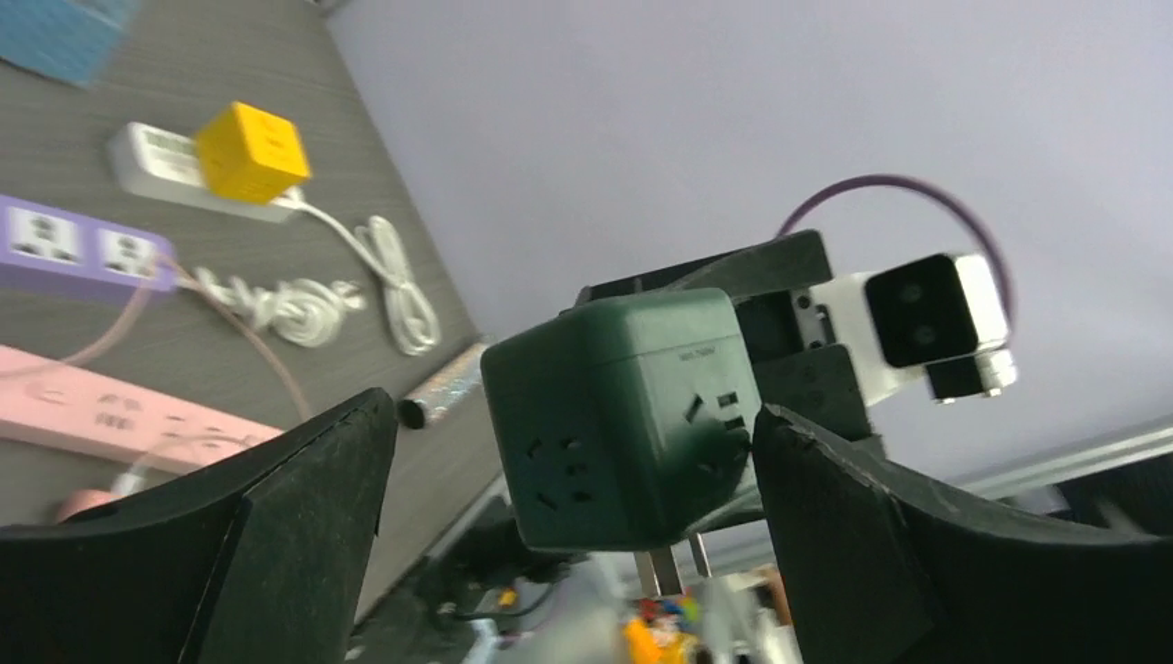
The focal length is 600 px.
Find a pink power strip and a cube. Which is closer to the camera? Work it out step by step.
Pink power strip: pixel (75, 411), depth ≈ 36.1 cm
Cube: pixel (251, 151), depth ≈ 49.1 cm
Compare the depths: 36.1 < 49.1
Answer: pink power strip
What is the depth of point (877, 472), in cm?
9.3
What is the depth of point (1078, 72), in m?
0.679
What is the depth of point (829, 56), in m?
0.739
